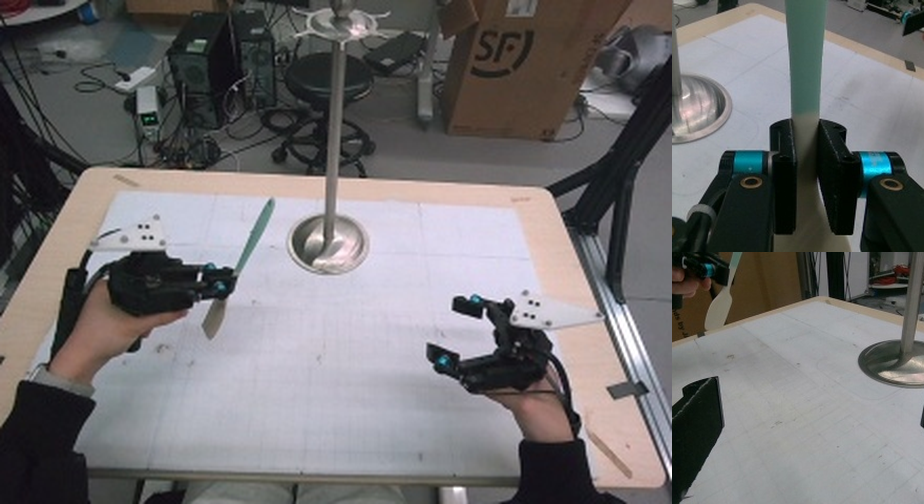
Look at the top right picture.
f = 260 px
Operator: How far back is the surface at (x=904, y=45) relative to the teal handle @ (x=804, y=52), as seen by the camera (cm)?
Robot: 247.9 centimeters.
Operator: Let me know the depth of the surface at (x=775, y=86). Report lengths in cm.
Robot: 42.5 centimeters.
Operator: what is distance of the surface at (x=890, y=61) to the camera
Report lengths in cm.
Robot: 63.5 centimeters.
